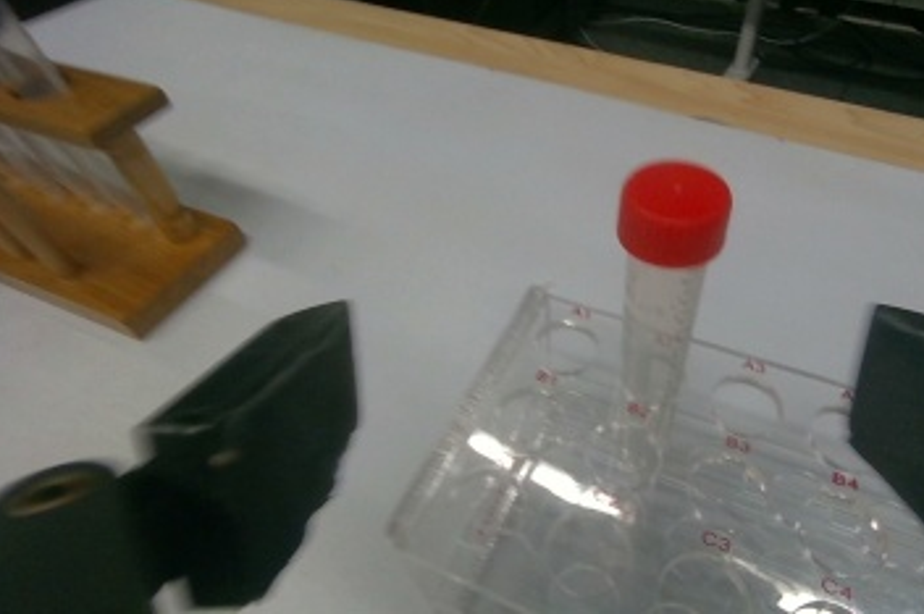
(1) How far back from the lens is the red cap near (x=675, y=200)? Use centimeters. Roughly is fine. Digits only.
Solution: 10
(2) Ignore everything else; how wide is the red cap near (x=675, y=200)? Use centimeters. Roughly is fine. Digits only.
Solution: 2
